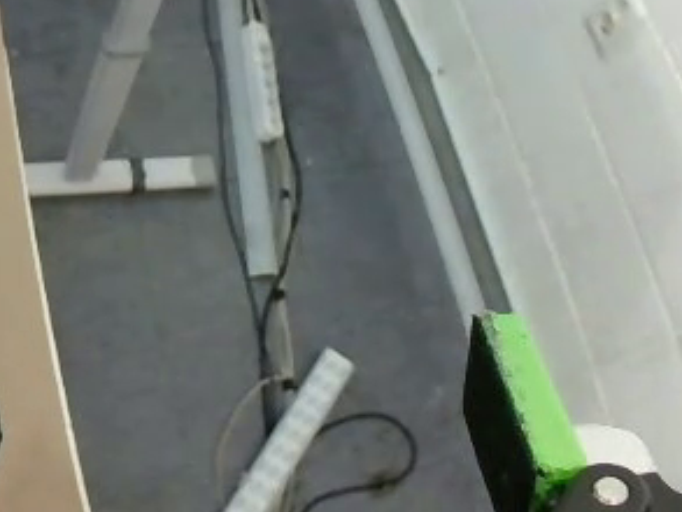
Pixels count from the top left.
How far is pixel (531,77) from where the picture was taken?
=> Approximately 1.504 metres.
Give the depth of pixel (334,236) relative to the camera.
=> Approximately 1.608 metres.
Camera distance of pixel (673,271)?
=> Approximately 1.279 metres.
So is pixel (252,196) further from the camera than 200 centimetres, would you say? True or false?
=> False.
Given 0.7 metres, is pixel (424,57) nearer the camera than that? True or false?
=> False.
